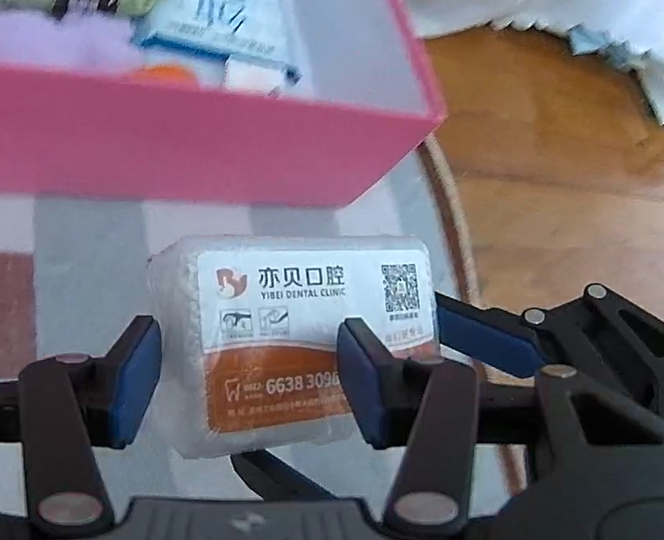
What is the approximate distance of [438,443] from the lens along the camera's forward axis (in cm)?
8.0

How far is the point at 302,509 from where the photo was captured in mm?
65

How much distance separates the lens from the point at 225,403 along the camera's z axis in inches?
5.72

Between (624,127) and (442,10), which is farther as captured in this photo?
(624,127)

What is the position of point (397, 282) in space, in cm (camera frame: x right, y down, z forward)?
(2.0, 0.4, 18.2)

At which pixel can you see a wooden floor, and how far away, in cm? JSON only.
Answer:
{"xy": [603, 177], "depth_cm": 65.2}

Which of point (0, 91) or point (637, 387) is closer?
point (637, 387)

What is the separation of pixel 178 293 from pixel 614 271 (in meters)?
0.551

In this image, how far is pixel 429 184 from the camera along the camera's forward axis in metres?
0.476

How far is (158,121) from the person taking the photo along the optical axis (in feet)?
0.889

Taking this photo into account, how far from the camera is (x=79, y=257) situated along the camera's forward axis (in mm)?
308

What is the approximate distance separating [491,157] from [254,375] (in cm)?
44.6

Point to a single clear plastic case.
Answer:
[302, 291]

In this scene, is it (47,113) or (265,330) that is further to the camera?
(47,113)

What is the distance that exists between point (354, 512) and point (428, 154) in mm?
447

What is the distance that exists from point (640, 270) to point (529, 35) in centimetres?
31.8

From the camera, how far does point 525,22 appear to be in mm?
660

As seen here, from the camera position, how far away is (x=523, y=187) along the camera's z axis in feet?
1.820

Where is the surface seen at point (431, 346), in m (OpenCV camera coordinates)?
(0.031, 0.024, 0.186)
